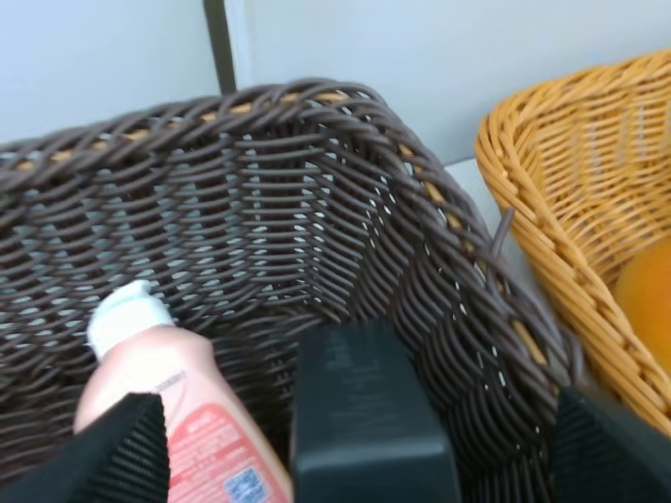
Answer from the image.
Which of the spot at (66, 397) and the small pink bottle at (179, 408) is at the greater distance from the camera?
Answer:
The spot at (66, 397)
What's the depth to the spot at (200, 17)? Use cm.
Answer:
About 23.7 cm
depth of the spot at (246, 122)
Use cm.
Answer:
About 20.6 cm
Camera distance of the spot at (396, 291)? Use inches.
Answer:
About 9.0 in
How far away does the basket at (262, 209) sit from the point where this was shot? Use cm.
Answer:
About 23.4 cm
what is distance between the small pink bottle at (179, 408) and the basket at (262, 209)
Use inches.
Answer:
About 3.0 in
